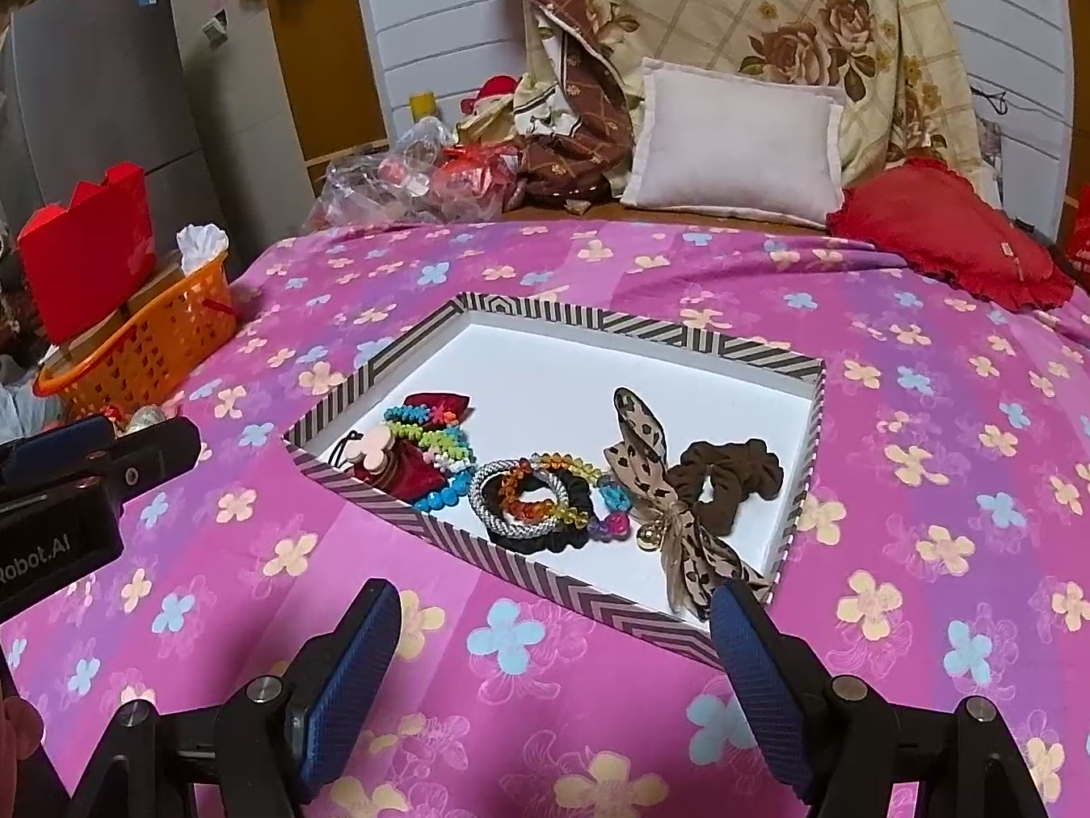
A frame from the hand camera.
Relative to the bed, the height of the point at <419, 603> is 0 millimeters.
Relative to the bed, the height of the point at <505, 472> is 17 millimeters.
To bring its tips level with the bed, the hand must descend 110 millimeters.
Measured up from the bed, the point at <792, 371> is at 23 millimeters.
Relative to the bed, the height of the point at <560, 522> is 16 millimeters.
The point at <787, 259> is 20 millimeters above the bed.
